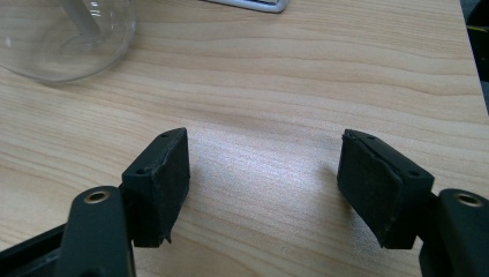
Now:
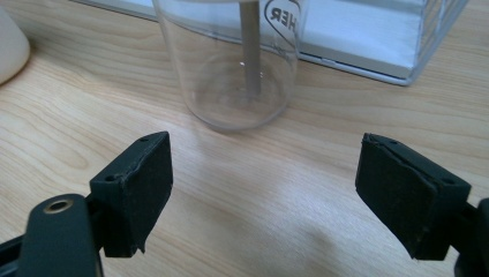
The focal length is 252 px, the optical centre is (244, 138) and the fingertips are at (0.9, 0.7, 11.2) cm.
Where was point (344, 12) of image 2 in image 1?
out of view
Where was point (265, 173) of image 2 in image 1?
[100, 127]
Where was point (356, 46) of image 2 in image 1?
out of view
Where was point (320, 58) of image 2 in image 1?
out of view
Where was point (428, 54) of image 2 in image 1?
out of view
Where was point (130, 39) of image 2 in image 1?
out of view
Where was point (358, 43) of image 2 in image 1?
out of view
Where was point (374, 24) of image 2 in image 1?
out of view
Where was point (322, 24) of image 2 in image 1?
out of view
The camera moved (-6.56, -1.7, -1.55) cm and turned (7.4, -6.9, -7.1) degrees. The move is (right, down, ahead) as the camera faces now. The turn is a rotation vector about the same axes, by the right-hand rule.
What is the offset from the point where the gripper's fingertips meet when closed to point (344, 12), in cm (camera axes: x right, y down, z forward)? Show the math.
Same point in image 1: out of view, so can't triangulate
Estimated depth ≈ 21.1 cm
Right of the camera ≈ 8.5 cm
Down from the camera ≈ -10.7 cm
From the fingertips = (right, down, depth) - fingertips = (8.5, -10.7, 21.1) - (0.9, 0.7, 11.2) = (7.6, -11.4, 9.9) cm
Between the fingers? no
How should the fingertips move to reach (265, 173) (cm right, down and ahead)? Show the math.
Same point in image 1: (100, 127)
Lens distortion: small
With the camera's turn undone = (100, 127) rotated by (-7.4, 6.9, 7.1) degrees = (138, 144)
Shift in x = 138 - 265 = -127 px
Pixels from centre = 138 - 244 = -106 px
Depth = (focal length · move right - pixels from centre · move ahead) / shift = (252 · (-6.56) - (-106) · (-1.55)) / (-127) = (-1653.12 - 164.3) / (-127) = -1817.42 / (-127) = 14.3 cm
Right of the camera = (x - centre x) · depth / focal length = (265 - 244) · 14.3 / 252 = 1.2 cm
Down from the camera = (y - centre y) · depth / focal length = (173 - 138) · 14.3 / 252 = 2.0 cm
From the fingertips = (right, down, depth) - fingertips = (1.2, 2.0, 14.3) - (0.9, 0.7, 11.2) = (0.3, 1.3, 3.1) cm
Between the fingers? no
